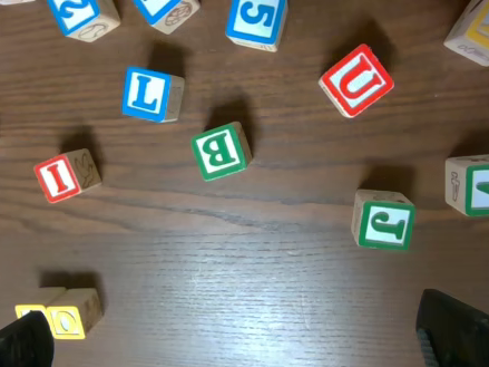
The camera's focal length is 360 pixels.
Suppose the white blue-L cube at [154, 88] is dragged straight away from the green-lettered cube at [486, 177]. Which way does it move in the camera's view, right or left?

left

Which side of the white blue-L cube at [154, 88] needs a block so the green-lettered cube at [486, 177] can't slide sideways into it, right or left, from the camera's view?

right

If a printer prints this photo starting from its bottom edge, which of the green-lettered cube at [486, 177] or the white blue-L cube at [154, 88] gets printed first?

the green-lettered cube

